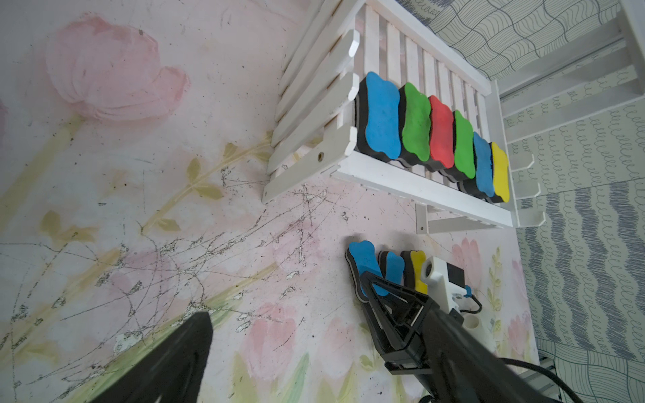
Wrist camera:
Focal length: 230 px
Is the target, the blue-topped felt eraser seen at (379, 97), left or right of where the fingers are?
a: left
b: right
b
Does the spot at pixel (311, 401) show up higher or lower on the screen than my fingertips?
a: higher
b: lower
b
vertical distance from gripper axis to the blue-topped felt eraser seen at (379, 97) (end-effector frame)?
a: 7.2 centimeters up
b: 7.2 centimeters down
a
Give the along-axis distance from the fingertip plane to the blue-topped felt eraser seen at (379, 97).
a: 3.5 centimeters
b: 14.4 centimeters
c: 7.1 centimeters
b
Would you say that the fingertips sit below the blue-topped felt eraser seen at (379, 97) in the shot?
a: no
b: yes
b
